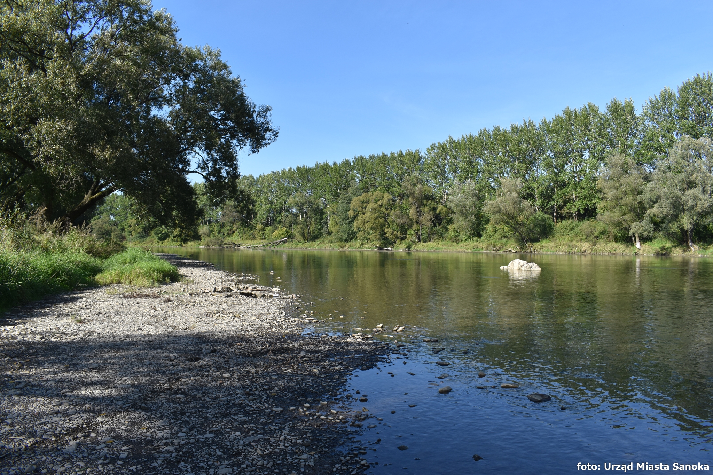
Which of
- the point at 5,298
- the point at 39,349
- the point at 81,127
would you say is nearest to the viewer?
the point at 39,349

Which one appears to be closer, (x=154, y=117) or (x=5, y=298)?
(x=5, y=298)

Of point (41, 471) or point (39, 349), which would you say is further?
point (39, 349)

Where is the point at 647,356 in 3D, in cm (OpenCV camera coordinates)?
(809, 332, 1109)

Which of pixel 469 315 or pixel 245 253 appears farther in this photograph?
pixel 245 253

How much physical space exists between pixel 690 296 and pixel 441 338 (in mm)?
16807

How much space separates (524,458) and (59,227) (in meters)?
29.8

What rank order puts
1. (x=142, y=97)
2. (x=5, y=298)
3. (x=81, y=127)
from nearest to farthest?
(x=5, y=298)
(x=81, y=127)
(x=142, y=97)

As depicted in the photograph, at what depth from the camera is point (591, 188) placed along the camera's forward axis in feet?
244

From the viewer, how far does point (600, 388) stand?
29.5 feet

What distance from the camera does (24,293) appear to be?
14.4 m

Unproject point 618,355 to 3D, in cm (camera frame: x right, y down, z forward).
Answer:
(738, 333, 1121)

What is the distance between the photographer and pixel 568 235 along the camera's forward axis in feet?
238

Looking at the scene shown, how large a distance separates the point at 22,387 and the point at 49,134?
22574mm

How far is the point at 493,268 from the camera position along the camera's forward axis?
4091cm

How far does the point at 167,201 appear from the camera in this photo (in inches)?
1481

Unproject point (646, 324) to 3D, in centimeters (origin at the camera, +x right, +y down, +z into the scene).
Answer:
(1089, 327, 1495)

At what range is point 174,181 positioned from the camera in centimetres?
3147

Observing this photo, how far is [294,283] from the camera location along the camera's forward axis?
28.0 m

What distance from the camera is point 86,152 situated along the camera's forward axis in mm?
25062

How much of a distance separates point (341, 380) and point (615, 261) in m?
52.1

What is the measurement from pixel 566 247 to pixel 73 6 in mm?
72481

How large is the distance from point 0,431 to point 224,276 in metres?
25.6
